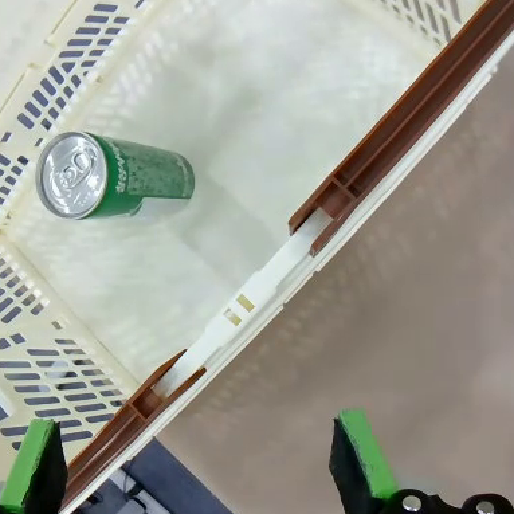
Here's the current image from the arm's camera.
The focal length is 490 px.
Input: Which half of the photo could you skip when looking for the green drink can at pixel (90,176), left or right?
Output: Right.
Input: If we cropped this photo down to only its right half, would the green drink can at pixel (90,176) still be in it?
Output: No.
